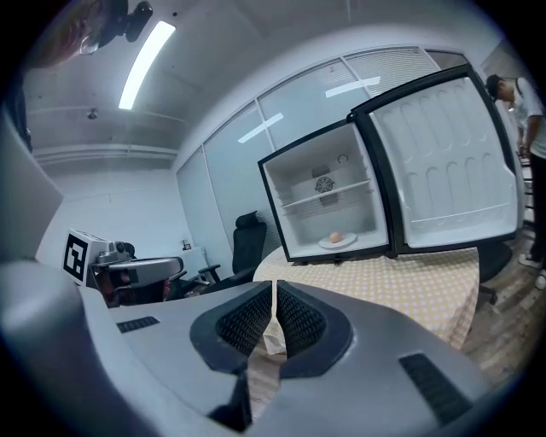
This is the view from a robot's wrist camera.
Query: Which is the closer of the two, the plate near [339, 241] or the spot at [205, 245]?
Result: the plate near [339, 241]
Query: What's the z-distance of the spot at [183, 132] from the camera? Roughly is fine. Write numbers in words.
Result: two hundred centimetres
Query: What depth would a depth sensor at the camera report for the spot at [270, 127]? Roughly is fine. Write numbers in words.
Result: one hundred twenty-four centimetres
Query: In terms of distance from the camera, does the spot at [222, 231] exceed the spot at [310, 189]?
Result: yes
Query: What is the depth value of the spot at [339, 200]? Roughly is fine. Write numbers in words.
Result: fifty-nine centimetres
Query: In the actual world, the spot at [270, 127] is how far from the plate near [339, 241]? Roughly is fine. Write numbers in words.
Result: one hundred thirty-six centimetres
